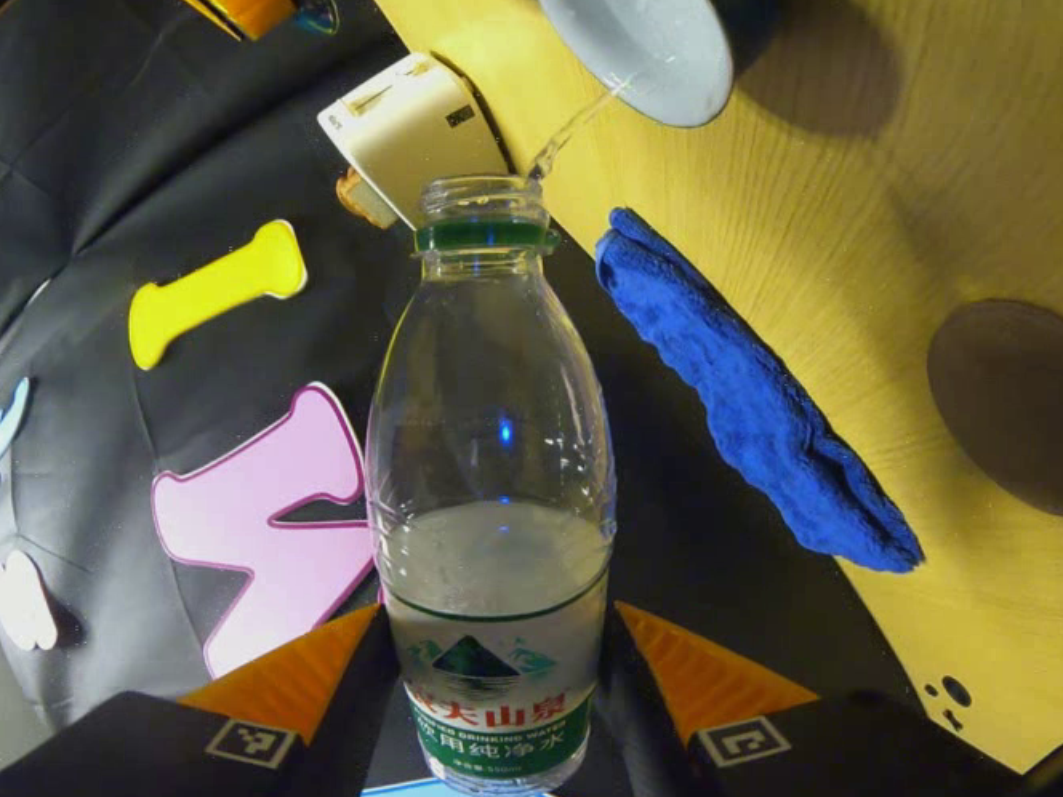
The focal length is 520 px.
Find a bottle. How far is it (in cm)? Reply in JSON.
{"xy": [487, 448], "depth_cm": 9.7}
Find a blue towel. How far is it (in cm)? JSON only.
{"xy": [772, 432], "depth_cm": 30.2}
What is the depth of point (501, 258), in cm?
10.1
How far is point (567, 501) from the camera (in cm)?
10.2
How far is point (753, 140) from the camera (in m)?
0.155
